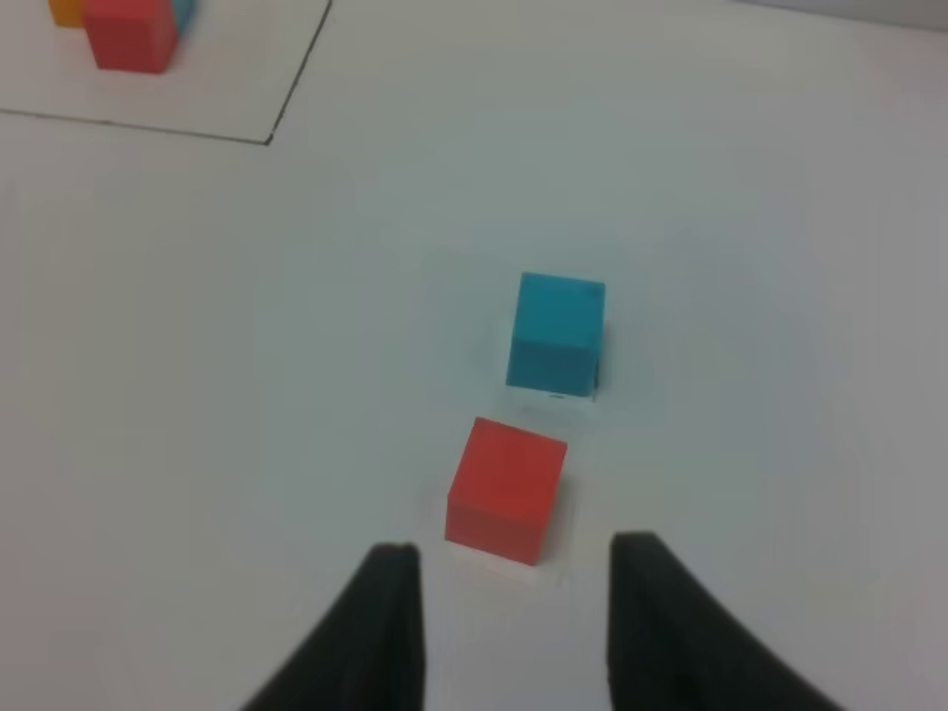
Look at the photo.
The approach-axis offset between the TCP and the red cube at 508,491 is twenty-one centimetres.
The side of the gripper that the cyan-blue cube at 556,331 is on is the right.
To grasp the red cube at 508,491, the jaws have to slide right.
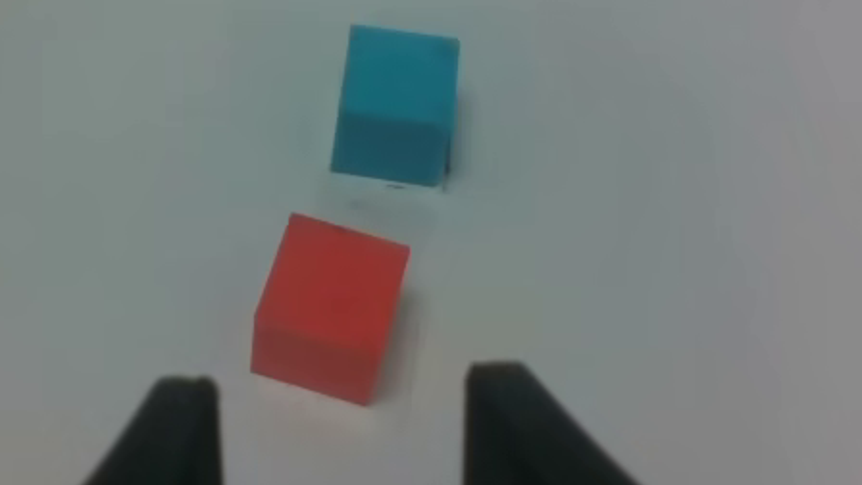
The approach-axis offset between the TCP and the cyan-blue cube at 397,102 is twenty-eight centimetres.
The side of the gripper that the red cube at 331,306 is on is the right.
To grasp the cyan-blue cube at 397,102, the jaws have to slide right.
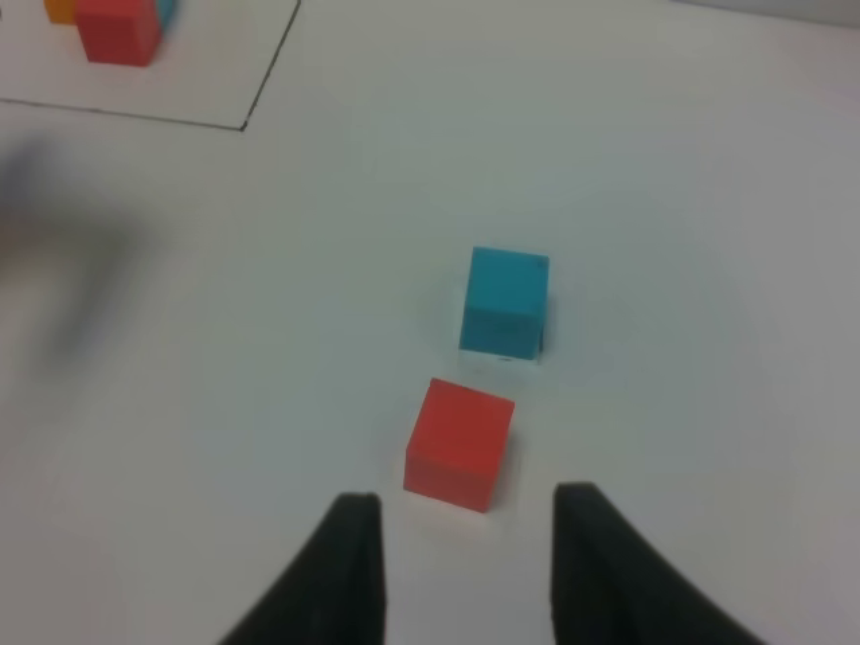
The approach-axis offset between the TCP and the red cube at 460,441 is twenty-two centimetres.
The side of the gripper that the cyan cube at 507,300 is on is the right.
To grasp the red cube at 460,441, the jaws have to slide right.
